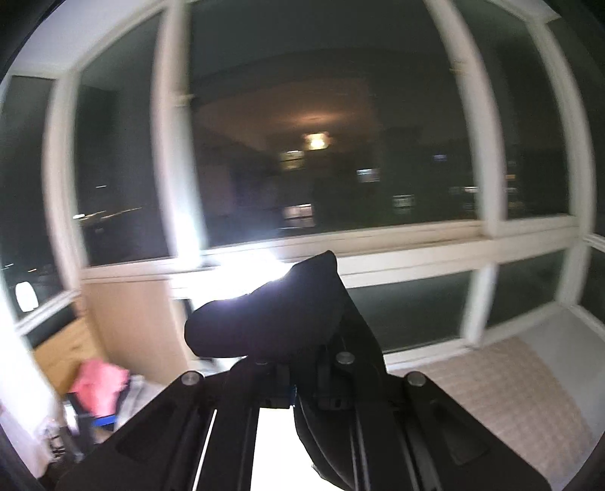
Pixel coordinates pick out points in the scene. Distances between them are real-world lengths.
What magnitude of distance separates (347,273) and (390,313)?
0.231 m

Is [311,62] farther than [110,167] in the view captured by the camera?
No

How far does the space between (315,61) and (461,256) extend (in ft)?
2.331

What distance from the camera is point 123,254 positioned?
2.211ft

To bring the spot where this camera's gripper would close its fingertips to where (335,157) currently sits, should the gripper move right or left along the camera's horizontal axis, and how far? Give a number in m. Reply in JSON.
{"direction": "right", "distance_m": 0.098}

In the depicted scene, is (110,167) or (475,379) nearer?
(475,379)

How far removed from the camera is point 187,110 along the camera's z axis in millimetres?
572

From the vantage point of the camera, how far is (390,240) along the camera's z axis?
59.9 centimetres

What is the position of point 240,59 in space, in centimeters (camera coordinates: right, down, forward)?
(-18.0, -58.7, 51.7)

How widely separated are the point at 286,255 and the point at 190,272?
0.293m

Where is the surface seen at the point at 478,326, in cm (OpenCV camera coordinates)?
(66.1, 28.1, 63.4)

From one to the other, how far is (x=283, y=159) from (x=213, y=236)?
303 mm

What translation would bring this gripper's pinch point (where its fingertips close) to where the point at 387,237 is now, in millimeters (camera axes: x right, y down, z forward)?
(237, -74, 469)

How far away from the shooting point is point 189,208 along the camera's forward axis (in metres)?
0.631

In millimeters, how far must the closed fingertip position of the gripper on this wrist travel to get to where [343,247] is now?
501

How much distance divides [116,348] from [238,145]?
36.41 inches

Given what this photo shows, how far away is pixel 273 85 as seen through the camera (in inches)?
21.28

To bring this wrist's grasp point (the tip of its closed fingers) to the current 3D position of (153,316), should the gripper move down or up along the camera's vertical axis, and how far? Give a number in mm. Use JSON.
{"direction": "down", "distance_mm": 179}

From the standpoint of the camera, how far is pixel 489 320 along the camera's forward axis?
2.145 ft

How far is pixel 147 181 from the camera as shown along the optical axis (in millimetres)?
607

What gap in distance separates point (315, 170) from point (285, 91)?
0.833ft

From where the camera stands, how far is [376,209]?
23.94 inches

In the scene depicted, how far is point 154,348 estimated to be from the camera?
2.133ft

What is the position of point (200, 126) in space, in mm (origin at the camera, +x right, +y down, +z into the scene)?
(-296, -377, 585)
